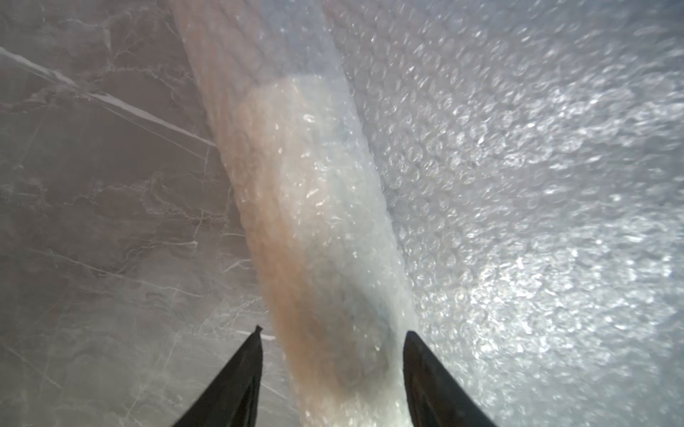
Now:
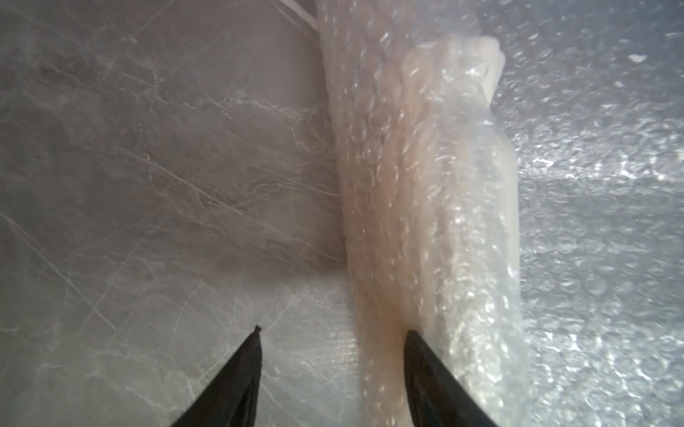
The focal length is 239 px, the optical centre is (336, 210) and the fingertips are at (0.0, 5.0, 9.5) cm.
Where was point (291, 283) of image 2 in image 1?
[171, 324]
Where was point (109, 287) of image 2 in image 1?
[50, 357]
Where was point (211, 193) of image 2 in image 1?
[99, 266]
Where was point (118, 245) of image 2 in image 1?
[48, 323]
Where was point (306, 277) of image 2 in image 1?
[181, 316]
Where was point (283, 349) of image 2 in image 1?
[179, 379]
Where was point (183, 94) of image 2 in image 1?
[62, 196]
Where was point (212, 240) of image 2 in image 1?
[108, 303]
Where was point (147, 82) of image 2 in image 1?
[36, 194]
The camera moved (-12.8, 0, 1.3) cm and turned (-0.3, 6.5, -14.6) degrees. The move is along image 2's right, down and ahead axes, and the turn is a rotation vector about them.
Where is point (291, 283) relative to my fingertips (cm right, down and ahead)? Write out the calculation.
In image 1: (171, 324)
Lens distortion: small
With the camera's turn undone = (171, 324) rotated by (0.3, -6.5, 14.6) degrees = (101, 280)
Parallax in x = 101 - 291 = -190 px
Pixels from centre = 101 - 336 = -235 px
Depth = (focal length · move right - pixels from centre · move ahead) / parallax = (239 · (-12.8) - (-235) · 1.3) / (-190) = (-3059.2 - (-305.5)) / (-190) = -2753.7 / (-190) = 14.5 cm
Right of the camera ≈ -2.8 cm
Down from the camera ≈ 4.2 cm
Offset = (right, down, depth) - fingertips = (-2.8, 4.2, 14.5) - (0.0, 5.0, 9.5) = (-2.8, -0.8, 5.0) cm
Between the fingers? no
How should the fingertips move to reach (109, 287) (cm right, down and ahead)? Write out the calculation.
In image 1: (50, 357)
Lens distortion: small
With the camera's turn undone = (50, 357) rotated by (0.3, -6.5, 14.6) degrees = (-61, 287)
Parallax in x = -61 - 109 = -170 px
Pixels from centre = -61 - 336 = -397 px
Depth = (focal length · move right - pixels from centre · move ahead) / parallax = (239 · (-12.8) - (-397) · 1.3) / (-170) = (-3059.2 - (-516.1)) / (-170) = -2543.1 / (-170) = 15.0 cm
Right of the camera ≈ -14.3 cm
Down from the camera ≈ 4.5 cm
Offset = (right, down, depth) - fingertips = (-14.3, 4.5, 15.0) - (0.0, 5.0, 9.5) = (-14.3, -0.5, 5.5) cm
Between the fingers? no
